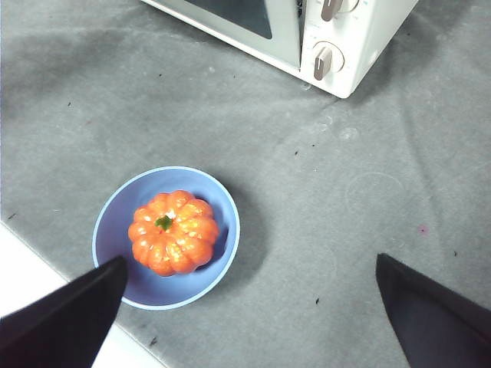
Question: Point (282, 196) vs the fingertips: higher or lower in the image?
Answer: Higher

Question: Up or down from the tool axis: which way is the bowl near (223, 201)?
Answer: Down

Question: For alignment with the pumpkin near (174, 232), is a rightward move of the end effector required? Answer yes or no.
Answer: No

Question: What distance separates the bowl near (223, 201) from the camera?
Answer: About 13.5 inches

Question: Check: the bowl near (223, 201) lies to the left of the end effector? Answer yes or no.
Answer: Yes

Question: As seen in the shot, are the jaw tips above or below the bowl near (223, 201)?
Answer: Below

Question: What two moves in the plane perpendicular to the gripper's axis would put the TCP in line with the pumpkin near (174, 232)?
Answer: Left by 2.8 inches, down by 3.3 inches

